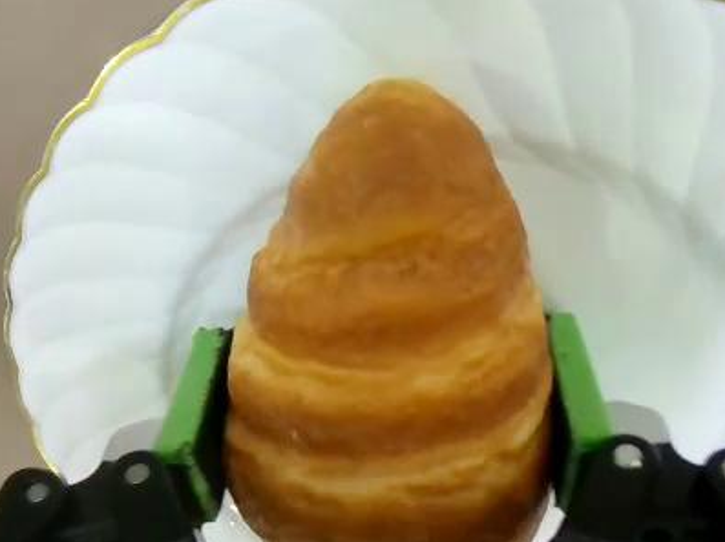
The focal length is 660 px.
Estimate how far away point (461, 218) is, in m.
0.10
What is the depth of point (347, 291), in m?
0.10
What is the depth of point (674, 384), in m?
0.13
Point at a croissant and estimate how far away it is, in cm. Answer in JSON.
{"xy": [393, 347], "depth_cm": 10.0}
